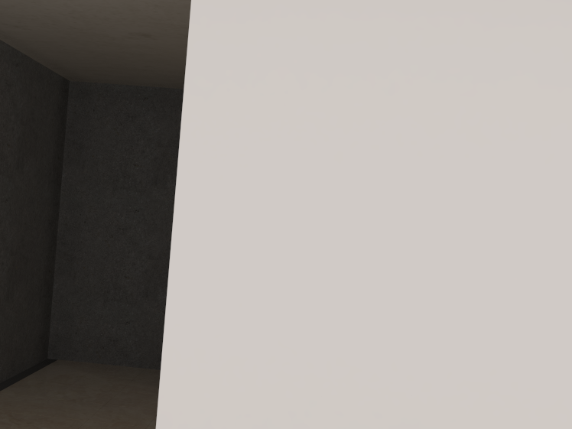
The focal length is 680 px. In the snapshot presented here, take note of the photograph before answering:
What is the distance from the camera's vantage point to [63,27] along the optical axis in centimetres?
421

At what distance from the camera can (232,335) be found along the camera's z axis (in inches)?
84.6

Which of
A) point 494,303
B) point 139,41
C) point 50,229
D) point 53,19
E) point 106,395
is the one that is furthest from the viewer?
point 50,229

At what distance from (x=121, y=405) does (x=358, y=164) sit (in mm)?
3344

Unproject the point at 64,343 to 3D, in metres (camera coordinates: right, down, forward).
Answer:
(-1.99, 1.16, 5.99)

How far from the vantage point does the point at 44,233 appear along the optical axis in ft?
18.7

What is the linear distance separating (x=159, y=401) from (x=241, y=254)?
0.55 m

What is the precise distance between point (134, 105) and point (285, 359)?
4.32 meters

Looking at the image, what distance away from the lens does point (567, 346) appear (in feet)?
6.93

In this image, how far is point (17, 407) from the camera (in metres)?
4.48

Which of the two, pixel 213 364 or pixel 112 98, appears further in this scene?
pixel 112 98

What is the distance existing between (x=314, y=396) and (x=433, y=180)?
78cm

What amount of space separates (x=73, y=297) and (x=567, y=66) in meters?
4.90

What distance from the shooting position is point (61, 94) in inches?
230

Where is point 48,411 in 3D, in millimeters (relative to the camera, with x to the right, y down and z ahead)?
(-1602, 1327, 4482)

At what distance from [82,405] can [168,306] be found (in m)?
2.92

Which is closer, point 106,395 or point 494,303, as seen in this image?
point 494,303

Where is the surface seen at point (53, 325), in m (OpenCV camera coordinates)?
(-2.09, 1.00, 5.99)

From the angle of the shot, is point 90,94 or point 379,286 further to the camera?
point 90,94

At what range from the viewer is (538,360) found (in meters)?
2.12

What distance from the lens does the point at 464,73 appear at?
213cm

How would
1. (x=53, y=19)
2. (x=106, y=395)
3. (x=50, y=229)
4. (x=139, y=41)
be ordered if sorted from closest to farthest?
(x=53, y=19), (x=139, y=41), (x=106, y=395), (x=50, y=229)

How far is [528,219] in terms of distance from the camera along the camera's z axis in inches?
83.6
